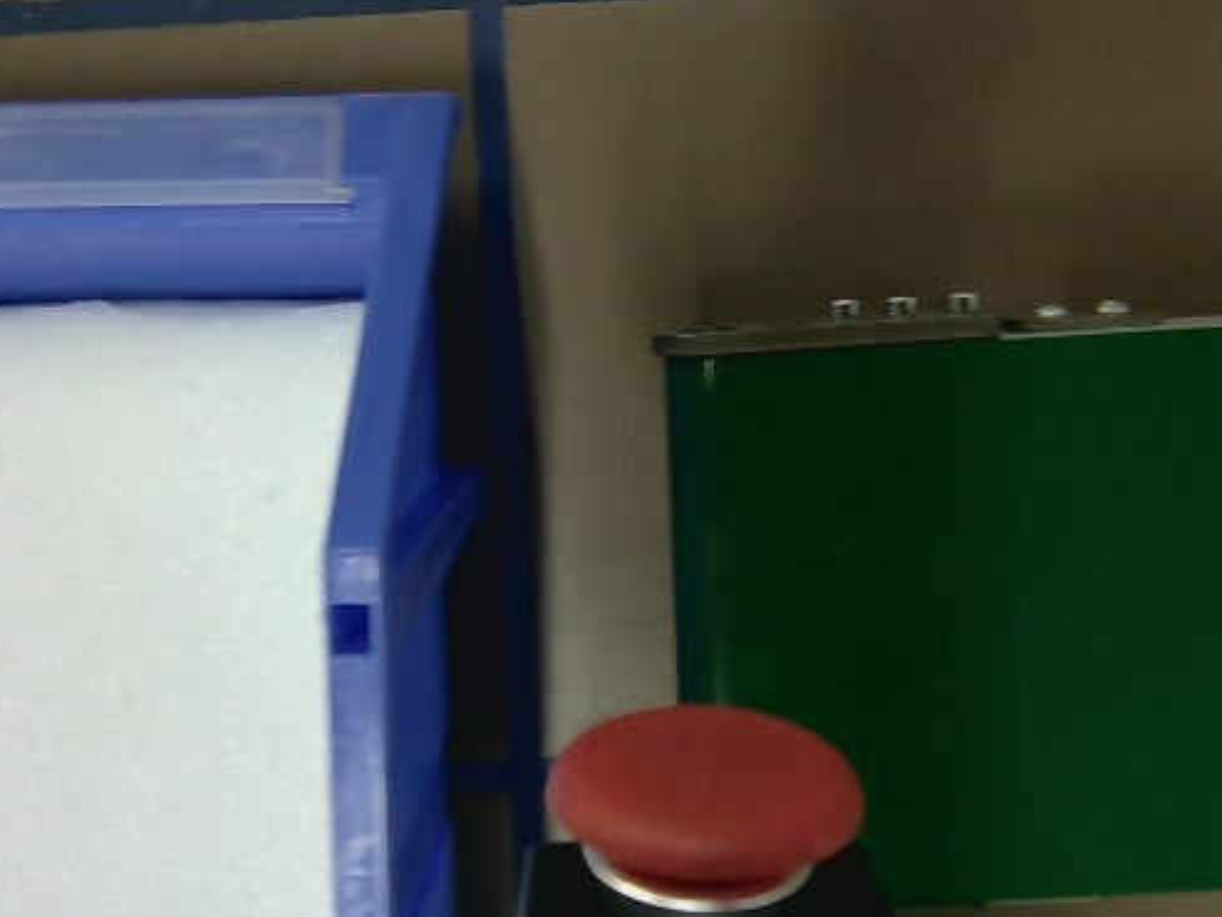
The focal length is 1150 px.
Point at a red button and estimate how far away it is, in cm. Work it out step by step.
Position in the image: (702, 799)
Edge pixels: (549, 802), (861, 802)
Apparent size = 861 - 549 = 312 px
Real size ≈ 3.9 cm
Distance from the camera = focal length · real size / apparent size = 1150 · 3.9 / 312 = 14.4 cm
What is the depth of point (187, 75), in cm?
33.1
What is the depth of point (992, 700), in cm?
29.6
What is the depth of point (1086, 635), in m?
0.292
